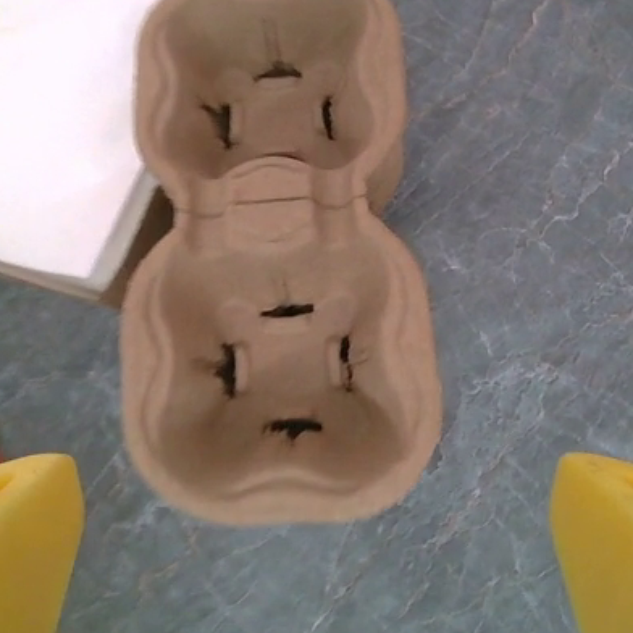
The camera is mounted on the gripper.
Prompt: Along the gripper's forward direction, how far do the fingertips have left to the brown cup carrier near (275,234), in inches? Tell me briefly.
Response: 5.4 in from the fingertips.

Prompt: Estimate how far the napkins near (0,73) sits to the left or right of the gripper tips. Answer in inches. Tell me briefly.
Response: 6.2 in left, more or less.

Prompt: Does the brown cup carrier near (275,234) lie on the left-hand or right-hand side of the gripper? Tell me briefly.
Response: Confirmed: left.

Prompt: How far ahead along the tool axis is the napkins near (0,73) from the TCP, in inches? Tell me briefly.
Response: Approximately 9.9 in.

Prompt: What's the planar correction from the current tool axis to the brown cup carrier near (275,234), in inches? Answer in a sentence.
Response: It's 0.6 in left and 0.9 in down in the gripper's frame.

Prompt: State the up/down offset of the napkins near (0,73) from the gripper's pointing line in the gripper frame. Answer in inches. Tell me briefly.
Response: 0.5 in up.

